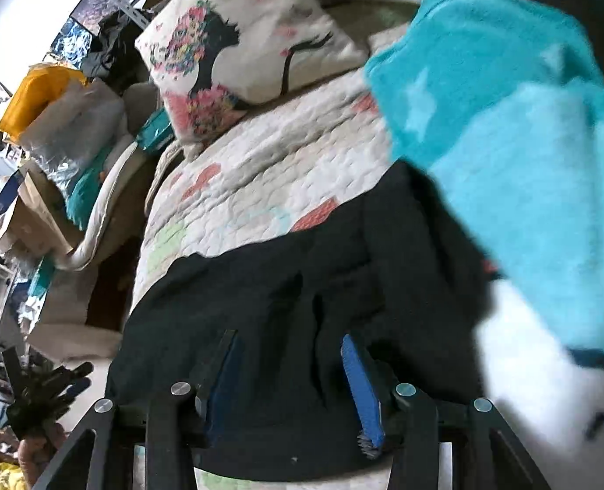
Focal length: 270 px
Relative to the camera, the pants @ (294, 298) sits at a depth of 187 millimeters.
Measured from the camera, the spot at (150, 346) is 231 millimeters away.
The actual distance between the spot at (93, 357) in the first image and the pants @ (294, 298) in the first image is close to 1650 millimeters.
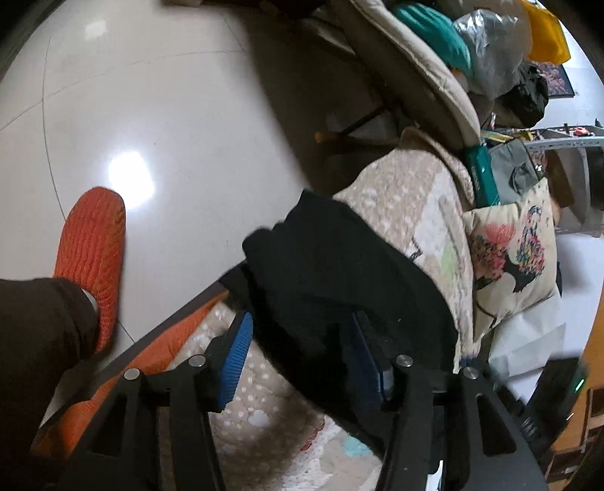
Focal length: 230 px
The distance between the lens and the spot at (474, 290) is 471 millimeters.
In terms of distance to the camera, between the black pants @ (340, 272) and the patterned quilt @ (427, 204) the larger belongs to the patterned quilt.
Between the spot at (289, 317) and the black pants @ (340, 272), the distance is 50 millimeters.
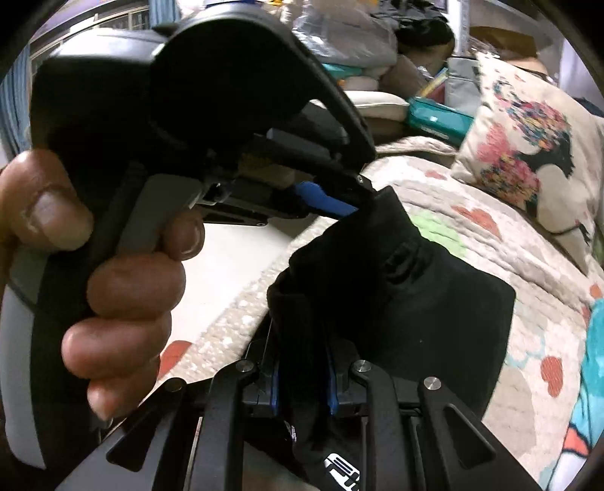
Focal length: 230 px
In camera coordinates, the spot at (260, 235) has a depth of 788 millimeters.
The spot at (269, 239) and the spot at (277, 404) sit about 717 millimeters from each other.
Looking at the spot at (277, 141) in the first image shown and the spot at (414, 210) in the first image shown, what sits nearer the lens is the spot at (414, 210) in the first image shown.
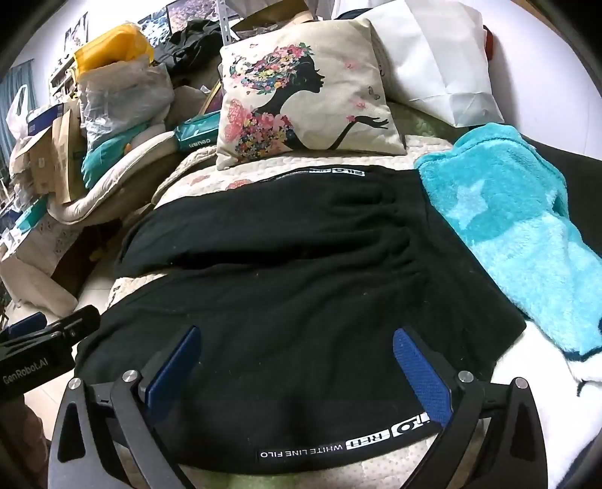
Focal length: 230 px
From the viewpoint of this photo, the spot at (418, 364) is 81 millimeters away.
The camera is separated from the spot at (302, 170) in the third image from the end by 616 millimeters.
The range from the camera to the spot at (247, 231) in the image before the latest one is 803 millimeters.
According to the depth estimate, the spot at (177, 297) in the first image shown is 258 millimeters from the camera.
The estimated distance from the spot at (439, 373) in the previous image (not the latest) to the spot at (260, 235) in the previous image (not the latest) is 727 millimeters.
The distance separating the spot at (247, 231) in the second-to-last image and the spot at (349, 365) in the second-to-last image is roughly 765 millimeters.
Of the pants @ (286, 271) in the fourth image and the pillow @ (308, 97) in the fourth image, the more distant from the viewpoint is the pillow.
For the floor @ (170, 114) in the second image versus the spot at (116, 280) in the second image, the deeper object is the floor @ (170, 114) in the second image.
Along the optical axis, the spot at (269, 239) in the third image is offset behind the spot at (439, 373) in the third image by 653 millimeters.
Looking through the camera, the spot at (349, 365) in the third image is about 78 millimeters away.
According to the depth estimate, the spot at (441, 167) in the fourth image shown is 238 millimeters from the camera.
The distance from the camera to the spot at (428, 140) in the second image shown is 393 millimeters.
